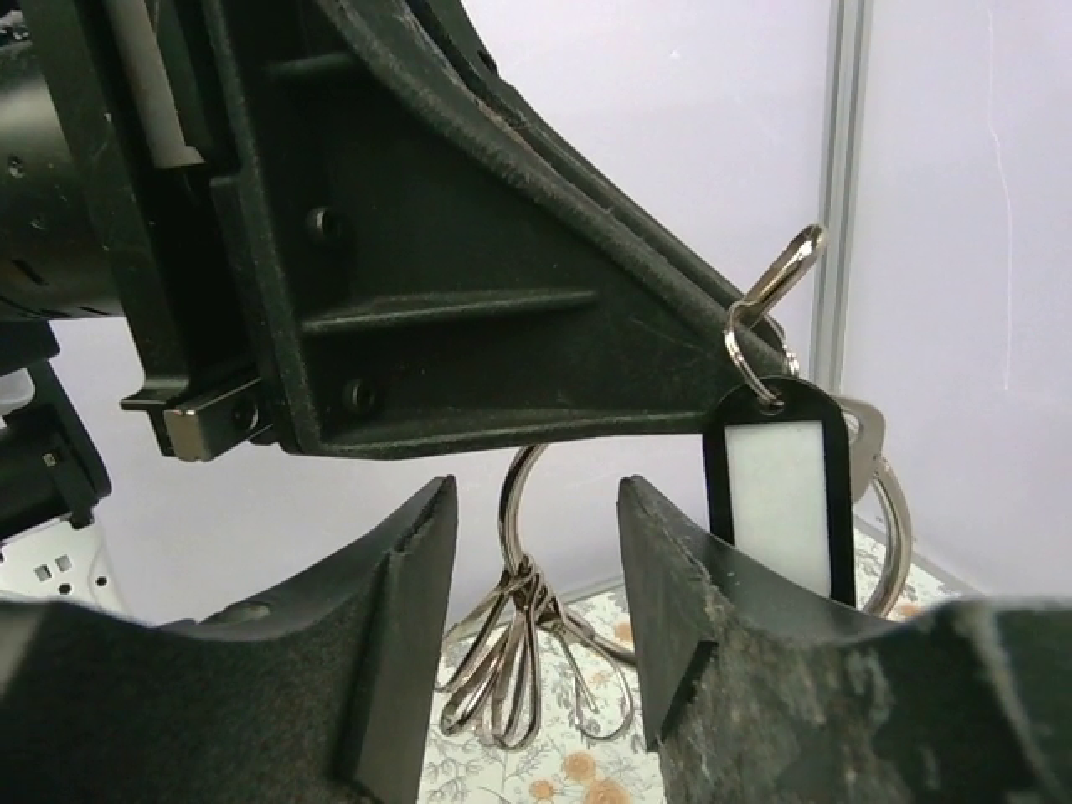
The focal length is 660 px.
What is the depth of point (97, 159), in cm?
9.5
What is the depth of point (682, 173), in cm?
72.7
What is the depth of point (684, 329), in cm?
10.4
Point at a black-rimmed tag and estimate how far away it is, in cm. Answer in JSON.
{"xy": [779, 486], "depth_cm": 10.3}
